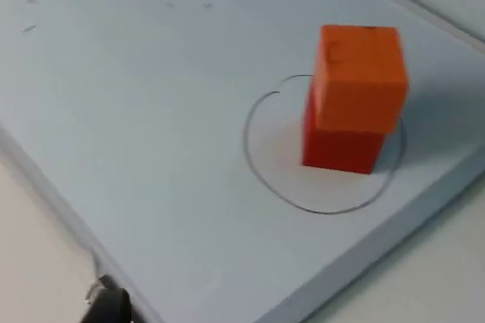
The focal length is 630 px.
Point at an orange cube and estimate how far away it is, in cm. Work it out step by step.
Location: (360, 74)
Opposite edges: (358, 132), (362, 27)
Size in the image = √((362 - 358)² + (132 - 27)²) = 105 px
Physical size ≈ 7.0 cm
Depth = focal length · physical size / size in the image = 630 · 7.0 / 105 = 42.0 cm
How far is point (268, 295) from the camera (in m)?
0.419
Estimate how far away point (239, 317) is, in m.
0.411
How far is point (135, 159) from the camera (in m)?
0.496
